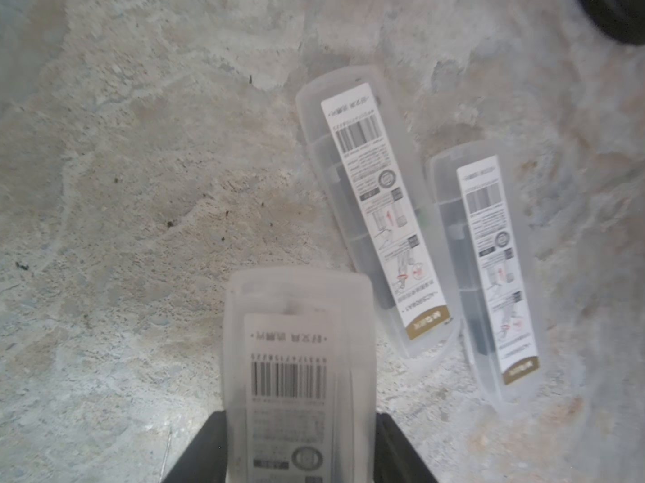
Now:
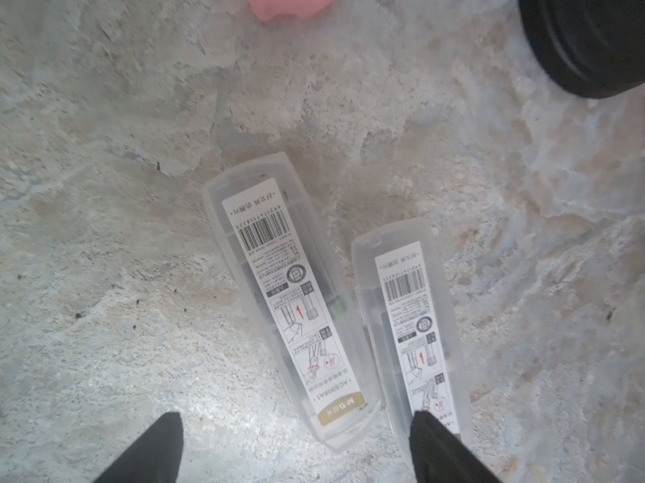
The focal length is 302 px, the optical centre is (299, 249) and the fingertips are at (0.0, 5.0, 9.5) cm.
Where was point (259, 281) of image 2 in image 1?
[353, 184]
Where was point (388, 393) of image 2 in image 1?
[466, 313]
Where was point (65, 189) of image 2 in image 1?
[164, 95]
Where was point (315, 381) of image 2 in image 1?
[403, 291]
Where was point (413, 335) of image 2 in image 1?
[493, 249]
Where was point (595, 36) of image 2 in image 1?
out of view
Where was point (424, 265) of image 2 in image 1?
[501, 179]
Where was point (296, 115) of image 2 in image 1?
[374, 41]
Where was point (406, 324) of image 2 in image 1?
[486, 238]
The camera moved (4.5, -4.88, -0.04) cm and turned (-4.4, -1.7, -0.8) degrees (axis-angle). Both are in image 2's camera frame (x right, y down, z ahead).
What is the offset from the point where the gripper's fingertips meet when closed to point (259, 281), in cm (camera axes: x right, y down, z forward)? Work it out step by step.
In image 1: (353, 184)
Lens distortion: small
Without the rotation = (353, 184) rotated by (4.4, 1.7, 0.8) degrees = (365, 160)
Parallax in y = 160 − 281 = -121 px
Pixels from centre = 160 − 249 = -89 px
Depth = (focal length × move down − pixels from centre × move ahead) ÷ parallax = (302 × (-4.88) − (-89) × (-0.04)) ÷ (-121) = (-1473.76 − 3.56) ÷ (-121) = -1477.32 ÷ (-121) = 12.2 cm
Right of the camera = (x − centre x) × depth ÷ focal length = (259 − 299) × 12.2 ÷ 302 = -1.6 cm
Down from the camera = (y − centre y) × depth ÷ focal length = (281 − 249) × 12.2 ÷ 302 = 1.3 cm
Offset = (right, down, depth) − fingertips = (-1.6, 1.3, 12.2) − (0.0, 5.0, 9.5) = (-1.6, -3.7, 2.7) cm
Between the fingers? no
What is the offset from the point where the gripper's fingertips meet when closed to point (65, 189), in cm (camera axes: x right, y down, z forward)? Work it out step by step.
In image 1: (164, 95)
Lens distortion: small
Without the rotation = (164, 95) rotated by (4.4, 1.7, 0.8) degrees = (171, 65)
Parallax in y = 65 − 189 = -124 px
Pixels from centre = 65 − 249 = -184 px
Depth = (focal length × move down − pixels from centre × move ahead) ÷ parallax = (302 × (-4.88) − (-184) × (-0.04)) ÷ (-124) = (-1473.76 − 7.36) ÷ (-124) = -1481.12 ÷ (-124) = 11.9 cm
Right of the camera = (x − centre x) × depth ÷ focal length = (65 − 299) × 11.9 ÷ 302 = -9.2 cm
Down from the camera = (y − centre y) × depth ÷ focal length = (189 − 249) × 11.9 ÷ 302 = -2.4 cm
Offset = (right, down, depth) − fingertips = (-9.2, -2.4, 11.9) − (0.0, 5.0, 9.5) = (-9.2, -7.4, 2.4) cm
Between the fingers? no
